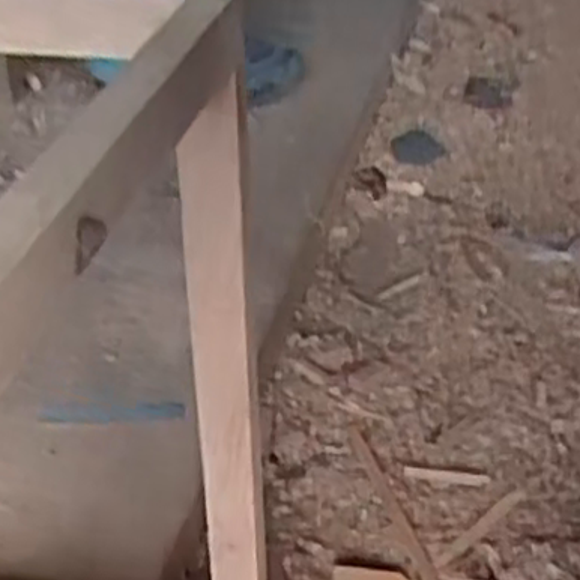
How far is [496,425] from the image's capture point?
2.808 ft

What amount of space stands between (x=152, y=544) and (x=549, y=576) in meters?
0.28

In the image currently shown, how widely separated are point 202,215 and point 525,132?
38.54 inches

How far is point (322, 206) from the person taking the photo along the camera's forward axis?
110.4cm

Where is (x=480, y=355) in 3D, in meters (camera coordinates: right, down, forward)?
(0.170, 0.059, 0.932)

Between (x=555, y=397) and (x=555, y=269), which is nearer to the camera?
(x=555, y=397)

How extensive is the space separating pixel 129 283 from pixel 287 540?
28.2 cm

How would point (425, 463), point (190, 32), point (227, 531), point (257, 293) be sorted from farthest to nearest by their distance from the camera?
point (257, 293), point (425, 463), point (227, 531), point (190, 32)

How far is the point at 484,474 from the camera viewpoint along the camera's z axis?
80.5 centimetres

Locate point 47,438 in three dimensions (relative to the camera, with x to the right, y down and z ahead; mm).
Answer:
(-182, 111, 760)

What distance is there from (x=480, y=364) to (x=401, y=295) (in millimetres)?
121

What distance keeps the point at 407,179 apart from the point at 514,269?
0.776ft

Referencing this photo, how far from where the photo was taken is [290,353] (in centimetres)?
90.8

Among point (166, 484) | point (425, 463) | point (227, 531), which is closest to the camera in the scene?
point (227, 531)

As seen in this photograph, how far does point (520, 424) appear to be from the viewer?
857 millimetres

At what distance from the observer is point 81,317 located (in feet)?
2.86

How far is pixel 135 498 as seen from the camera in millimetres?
708

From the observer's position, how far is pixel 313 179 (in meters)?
1.13

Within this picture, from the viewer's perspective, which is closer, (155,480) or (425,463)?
(155,480)

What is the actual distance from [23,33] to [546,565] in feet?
1.73

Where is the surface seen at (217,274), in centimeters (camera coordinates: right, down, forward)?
(-2.9, -0.6, 40.9)

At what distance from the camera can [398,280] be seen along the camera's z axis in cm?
103.2

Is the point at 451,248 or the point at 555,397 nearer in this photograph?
the point at 555,397
